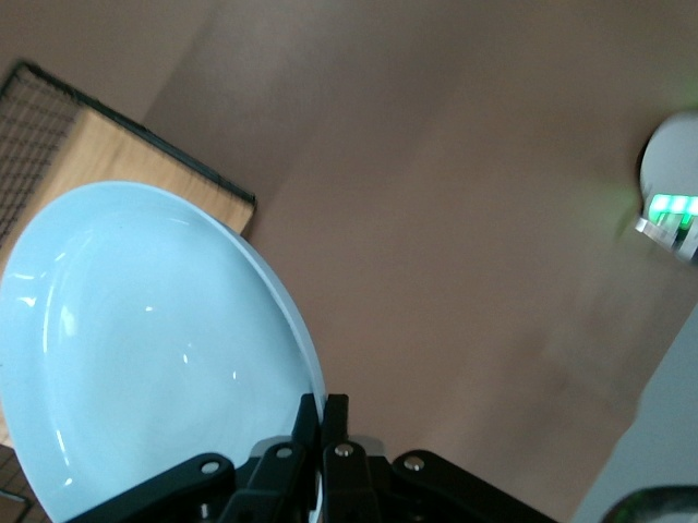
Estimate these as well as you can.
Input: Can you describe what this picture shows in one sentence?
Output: A black gripper holds the edge of a shiny pale blue dish above a brown surface, with a wooden board and black wire mesh behind it and a rounded device with glowing green lights off to the right.
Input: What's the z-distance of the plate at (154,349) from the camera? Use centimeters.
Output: around 19.5 centimetres
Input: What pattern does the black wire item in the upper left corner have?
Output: A grid-like mesh
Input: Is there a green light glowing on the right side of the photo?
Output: Yes, a green light is glowing on the right side.
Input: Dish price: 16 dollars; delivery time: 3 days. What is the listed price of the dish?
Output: 16 dollars
